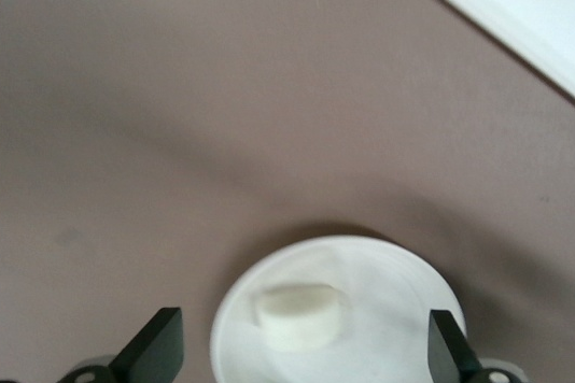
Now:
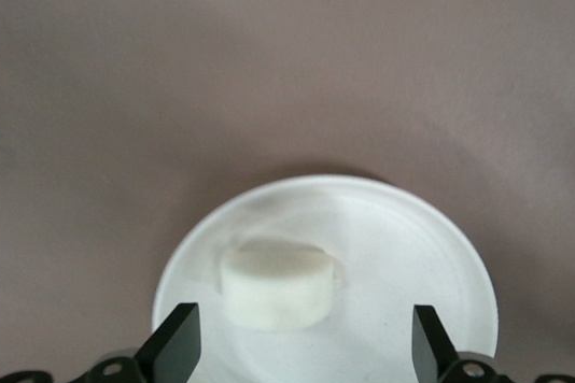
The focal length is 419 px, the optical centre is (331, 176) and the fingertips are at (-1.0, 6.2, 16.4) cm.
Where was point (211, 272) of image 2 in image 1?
[249, 312]
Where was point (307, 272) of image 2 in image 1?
[320, 304]
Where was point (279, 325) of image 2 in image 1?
[304, 344]
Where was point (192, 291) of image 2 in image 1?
[237, 328]
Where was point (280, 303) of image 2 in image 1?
[303, 329]
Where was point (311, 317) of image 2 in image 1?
[327, 335]
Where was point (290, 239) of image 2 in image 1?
[304, 281]
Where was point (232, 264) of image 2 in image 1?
[264, 304]
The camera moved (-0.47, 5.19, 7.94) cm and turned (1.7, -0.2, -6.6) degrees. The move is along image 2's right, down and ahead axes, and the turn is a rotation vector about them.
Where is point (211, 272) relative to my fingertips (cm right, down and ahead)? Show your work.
Same point in image 1: (249, 312)
Lens distortion: small
Without the rotation = (249, 312) rotated by (-1.7, 0.2, 6.6) degrees = (234, 315)
Disparity in y = 315 − 272 = 43 px
Pixels from centre = 315 − 176 = 139 px
Depth = (focal length × move down − pixels from centre × move ahead) ÷ disparity = (419 × 5.19 − 139 × 7.94) ÷ 43 = (2174.61 − 1103.66) ÷ 43 = 1070.95 ÷ 43 = 24.9 cm
Right of the camera = (x − centre x) × depth ÷ focal length = (211 − 331) × 24.9 ÷ 419 = -7.1 cm
Down from the camera = (y − centre y) × depth ÷ focal length = (272 − 176) × 24.9 ÷ 419 = 5.7 cm
Offset = (right, down, depth) − fingertips = (-7.1, 5.7, 24.9) − (-1.0, 6.2, 16.4) = (-6.1, -0.5, 8.5) cm
Between the fingers? no
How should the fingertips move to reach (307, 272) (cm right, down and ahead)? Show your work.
Same point in image 1: (320, 304)
Lens distortion: small
Without the rotation = (320, 304) rotated by (-1.7, 0.2, 6.6) degrees = (306, 316)
Disparity in y = 316 − 272 = 44 px
Pixels from centre = 316 − 176 = 140 px
Depth = (focal length × move down − pixels from centre × move ahead) ÷ disparity = (419 × 5.19 − 140 × 7.94) ÷ 44 = (2174.61 − 1111.6) ÷ 44 = 1063.01 ÷ 44 = 24.2 cm
Right of the camera = (x − centre x) × depth ÷ focal length = (307 − 331) × 24.2 ÷ 419 = -1.4 cm
Down from the camera = (y − centre y) × depth ÷ focal length = (272 − 176) × 24.2 ÷ 419 = 5.5 cm
Offset = (right, down, depth) − fingertips = (-1.4, 5.5, 24.2) − (-1.0, 6.2, 16.4) = (-0.4, -0.7, 7.8) cm
Between the fingers? no
